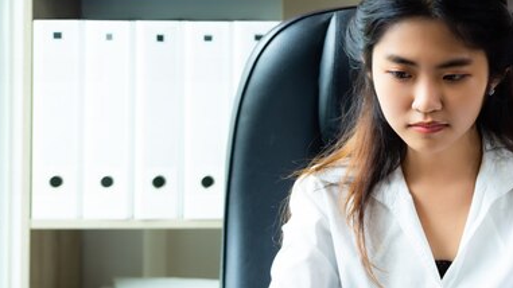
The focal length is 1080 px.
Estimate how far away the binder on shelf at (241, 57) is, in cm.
218.8
